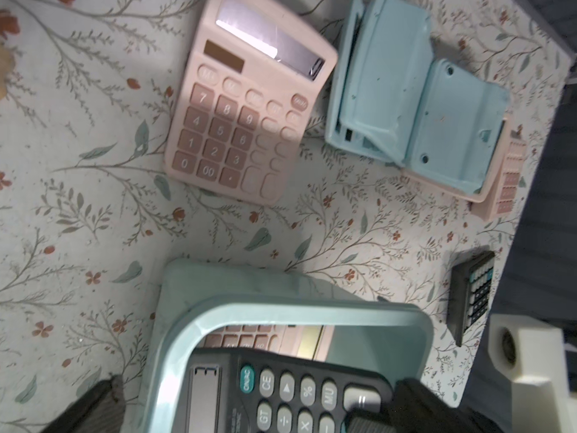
How far ahead of the fingertips is the calculator seen at <261, 62>, measured along the gripper's pointing direction? (in meters) A rough figure will do.
Answer: 0.21 metres
Using the camera on my hand, how far up or down is the calculator seen at <261, 62> from where I point? (in meters) A rough figure will do.
Answer: 0.10 metres up
